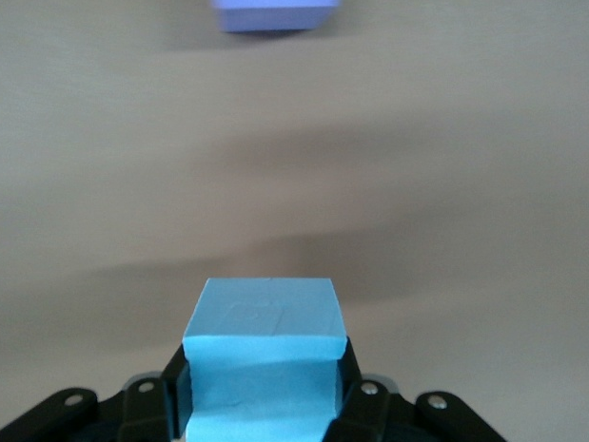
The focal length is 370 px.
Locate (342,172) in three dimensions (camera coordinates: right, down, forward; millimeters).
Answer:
(35, -36, 273)

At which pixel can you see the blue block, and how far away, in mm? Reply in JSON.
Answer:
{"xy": [263, 317], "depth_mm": 143}

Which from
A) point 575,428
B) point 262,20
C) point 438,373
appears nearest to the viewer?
point 262,20

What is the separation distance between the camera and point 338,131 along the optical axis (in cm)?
26.4

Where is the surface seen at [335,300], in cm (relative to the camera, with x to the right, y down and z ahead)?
(1.8, 3.4, 15.9)

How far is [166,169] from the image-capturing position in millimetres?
252

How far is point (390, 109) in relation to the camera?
0.870ft

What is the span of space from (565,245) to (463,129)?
15.4cm

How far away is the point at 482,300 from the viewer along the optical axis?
0.329 m

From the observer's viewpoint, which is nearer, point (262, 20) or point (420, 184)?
point (262, 20)

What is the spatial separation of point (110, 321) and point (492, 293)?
1.055 ft

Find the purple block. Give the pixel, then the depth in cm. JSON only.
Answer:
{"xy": [272, 10], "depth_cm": 18.8}

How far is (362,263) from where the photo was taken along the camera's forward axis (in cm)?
29.8

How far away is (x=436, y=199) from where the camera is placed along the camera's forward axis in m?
0.292

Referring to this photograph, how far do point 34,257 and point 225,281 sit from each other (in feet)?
0.550

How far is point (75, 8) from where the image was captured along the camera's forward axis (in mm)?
216

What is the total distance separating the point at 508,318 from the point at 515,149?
158 mm

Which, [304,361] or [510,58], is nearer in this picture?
[304,361]

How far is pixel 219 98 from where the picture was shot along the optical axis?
0.244 metres
